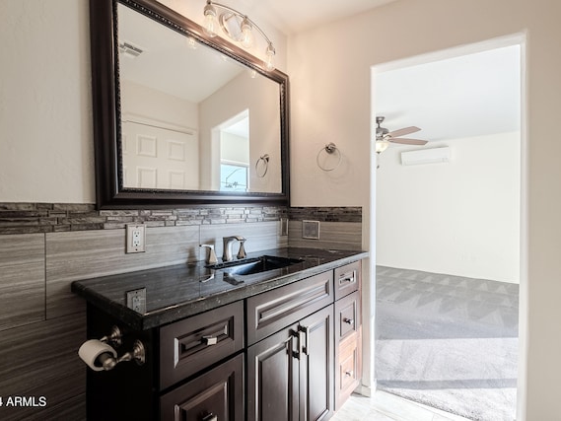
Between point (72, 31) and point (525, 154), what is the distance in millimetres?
2048

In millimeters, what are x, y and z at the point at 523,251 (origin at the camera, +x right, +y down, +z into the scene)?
(1224, 209, 1435)

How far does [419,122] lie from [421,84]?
136 centimetres

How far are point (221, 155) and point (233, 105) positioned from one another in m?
0.33

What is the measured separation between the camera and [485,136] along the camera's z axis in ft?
15.0

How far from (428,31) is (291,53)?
0.93 metres

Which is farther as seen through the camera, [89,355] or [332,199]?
[332,199]

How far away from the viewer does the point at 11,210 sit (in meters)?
0.99

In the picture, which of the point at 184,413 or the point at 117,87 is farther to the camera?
the point at 117,87

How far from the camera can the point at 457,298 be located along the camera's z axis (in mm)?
3701

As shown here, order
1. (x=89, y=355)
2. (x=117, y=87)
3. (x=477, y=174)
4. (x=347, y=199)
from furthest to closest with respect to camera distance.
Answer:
(x=477, y=174)
(x=347, y=199)
(x=117, y=87)
(x=89, y=355)

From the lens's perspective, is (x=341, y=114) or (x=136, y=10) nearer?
(x=136, y=10)

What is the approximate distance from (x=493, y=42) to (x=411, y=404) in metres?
2.11

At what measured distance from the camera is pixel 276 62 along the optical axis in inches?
81.3

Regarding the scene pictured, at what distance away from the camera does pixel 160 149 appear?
1417mm

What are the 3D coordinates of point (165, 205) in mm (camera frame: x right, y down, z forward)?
(-541, -23, 1402)

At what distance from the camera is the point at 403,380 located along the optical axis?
198 centimetres

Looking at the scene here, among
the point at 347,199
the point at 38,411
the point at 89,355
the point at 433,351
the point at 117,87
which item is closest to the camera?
the point at 89,355

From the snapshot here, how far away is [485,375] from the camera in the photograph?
2.02 metres

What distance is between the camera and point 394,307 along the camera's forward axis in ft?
11.0

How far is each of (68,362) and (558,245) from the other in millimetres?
2133

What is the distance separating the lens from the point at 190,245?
4.96 feet

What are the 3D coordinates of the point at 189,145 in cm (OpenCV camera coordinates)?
(-46, -33, 153)
